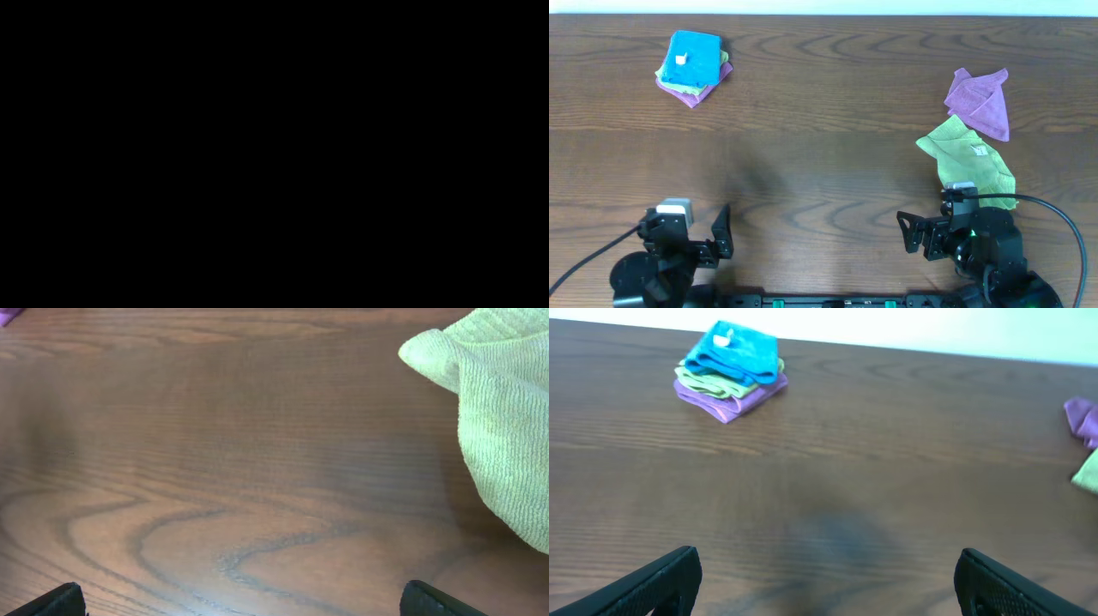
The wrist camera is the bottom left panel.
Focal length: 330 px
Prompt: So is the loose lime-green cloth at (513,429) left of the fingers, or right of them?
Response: Right

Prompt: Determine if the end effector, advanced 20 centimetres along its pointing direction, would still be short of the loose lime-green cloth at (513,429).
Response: No

